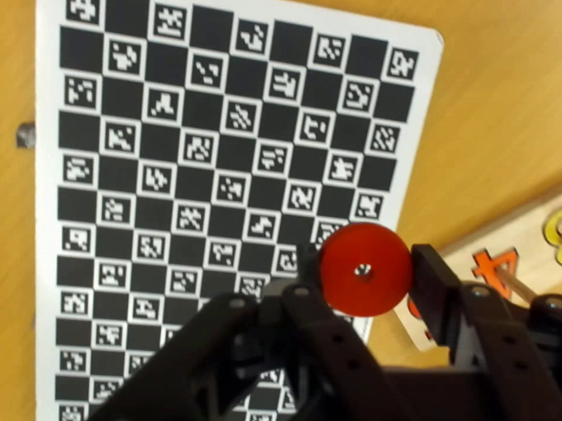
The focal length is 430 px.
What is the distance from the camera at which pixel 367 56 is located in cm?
22.3

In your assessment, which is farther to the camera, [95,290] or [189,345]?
[95,290]

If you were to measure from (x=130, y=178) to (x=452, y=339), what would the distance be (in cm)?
17.6

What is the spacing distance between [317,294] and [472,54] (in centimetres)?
18.0

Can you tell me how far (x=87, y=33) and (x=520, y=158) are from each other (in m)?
0.24

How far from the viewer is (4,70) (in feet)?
0.76

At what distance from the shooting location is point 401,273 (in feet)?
0.53

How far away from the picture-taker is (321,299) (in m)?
0.12

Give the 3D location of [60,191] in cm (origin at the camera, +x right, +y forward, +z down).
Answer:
(-11.6, 23.0, -1.0)

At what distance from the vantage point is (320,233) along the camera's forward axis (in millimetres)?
252

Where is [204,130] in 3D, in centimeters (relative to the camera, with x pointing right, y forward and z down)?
(-4.0, 22.7, -4.2)

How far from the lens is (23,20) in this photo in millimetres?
224

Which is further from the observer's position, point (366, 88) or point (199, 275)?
point (199, 275)

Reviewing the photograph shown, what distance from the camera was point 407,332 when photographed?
283 millimetres

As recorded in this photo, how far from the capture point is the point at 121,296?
0.827ft

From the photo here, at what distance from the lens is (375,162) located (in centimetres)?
24.1

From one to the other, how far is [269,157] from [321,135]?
0.03 meters

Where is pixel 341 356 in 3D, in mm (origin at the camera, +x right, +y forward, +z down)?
(13, 91, 31)

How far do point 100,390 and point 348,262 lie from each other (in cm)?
20.0

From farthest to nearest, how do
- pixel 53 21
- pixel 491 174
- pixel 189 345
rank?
pixel 491 174 > pixel 53 21 > pixel 189 345

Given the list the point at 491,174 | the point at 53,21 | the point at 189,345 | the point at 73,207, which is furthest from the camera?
the point at 491,174

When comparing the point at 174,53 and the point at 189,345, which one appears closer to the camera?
the point at 189,345

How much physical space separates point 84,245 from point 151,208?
43 mm
